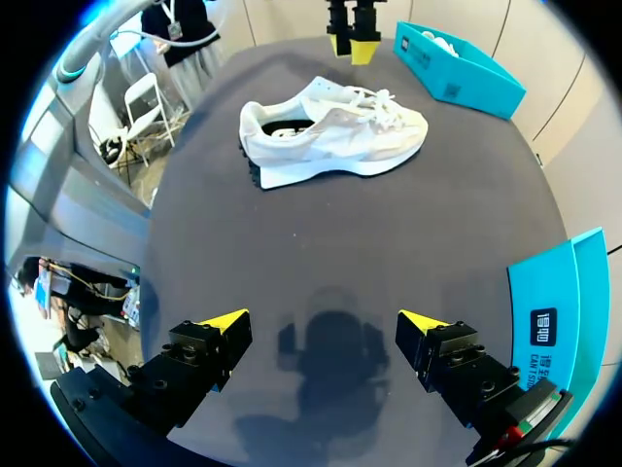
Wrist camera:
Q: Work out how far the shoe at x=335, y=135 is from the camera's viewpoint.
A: About 0.220 meters.
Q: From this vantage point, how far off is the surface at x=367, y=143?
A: Depth: 0.245 meters.
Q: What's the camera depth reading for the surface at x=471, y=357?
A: That's 0.060 meters.
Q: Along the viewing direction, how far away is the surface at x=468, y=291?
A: About 0.230 meters from the camera.
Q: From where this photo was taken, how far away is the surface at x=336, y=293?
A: The surface at x=336, y=293 sits about 0.243 meters away.
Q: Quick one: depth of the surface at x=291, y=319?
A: Maybe 0.235 meters.
